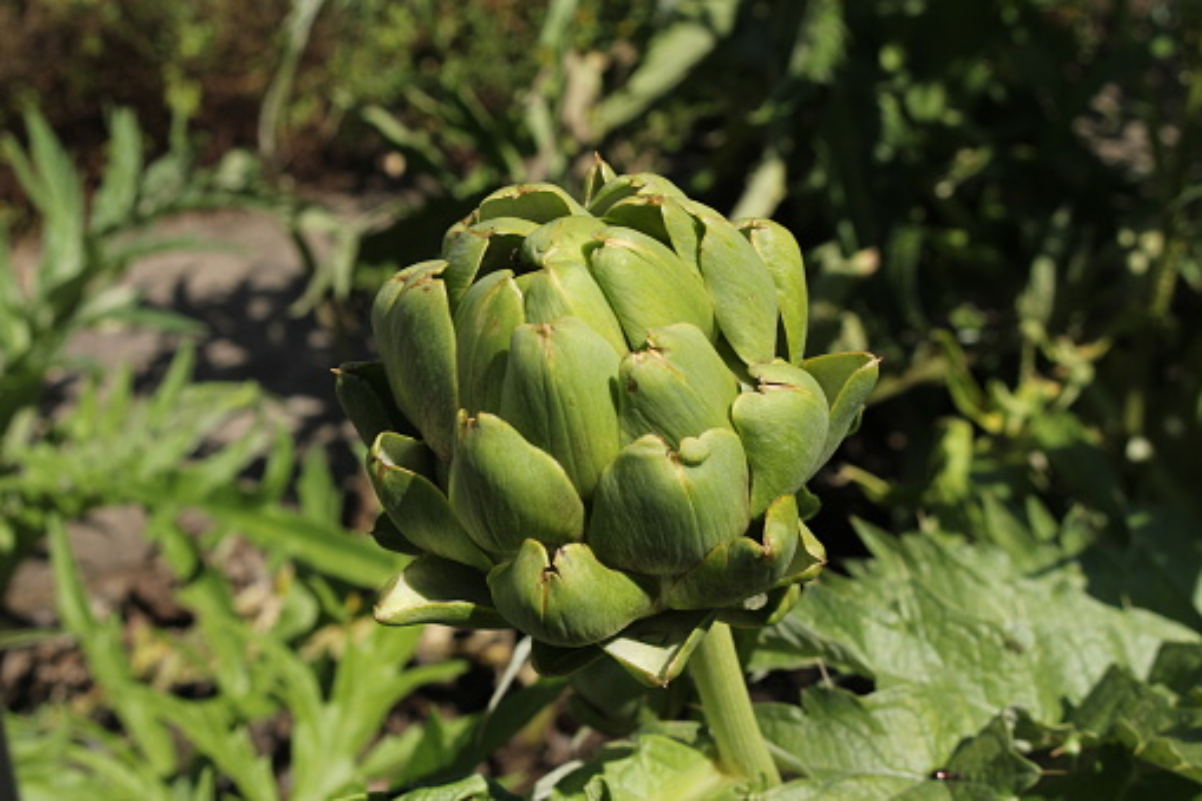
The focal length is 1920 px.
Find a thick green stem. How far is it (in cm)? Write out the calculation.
Pixel: (730, 710)
Opposite edges: (707, 634), (759, 785)
Span in pixels = √((759 - 707)² + (785 - 634)²) = 160 px
Real span ≈ 3.5 cm
Distance from the camera = focal length · real span / span in pixels = 1920 · 3.5 / 160 = 42.0 cm
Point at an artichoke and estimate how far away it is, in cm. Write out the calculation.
Pixel: (601, 424)
Opposite edges: (379, 603), (804, 291)
Span in pixels = √((804 - 379)² + (603 - 291)²) = 527 px
Real span ≈ 10.2 cm
Distance from the camera = focal length · real span / span in pixels = 1920 · 10.2 / 527 = 37.2 cm
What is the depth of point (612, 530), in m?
0.369
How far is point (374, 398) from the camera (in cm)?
39.5
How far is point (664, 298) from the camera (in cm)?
37.2
